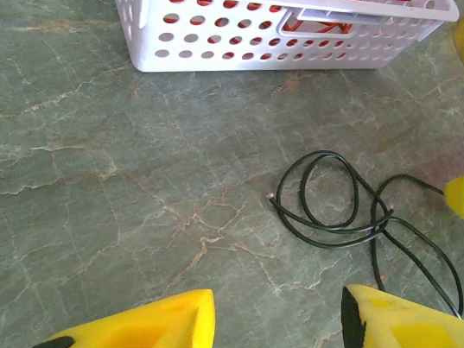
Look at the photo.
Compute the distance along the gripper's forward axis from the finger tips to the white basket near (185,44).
The white basket: 149 millimeters.
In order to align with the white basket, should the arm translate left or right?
From what I can see, left.
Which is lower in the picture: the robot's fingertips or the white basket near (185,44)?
The robot's fingertips are lower in the picture.
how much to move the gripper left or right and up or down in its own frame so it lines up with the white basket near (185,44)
The gripper should go 56 millimeters left and 56 millimeters up.
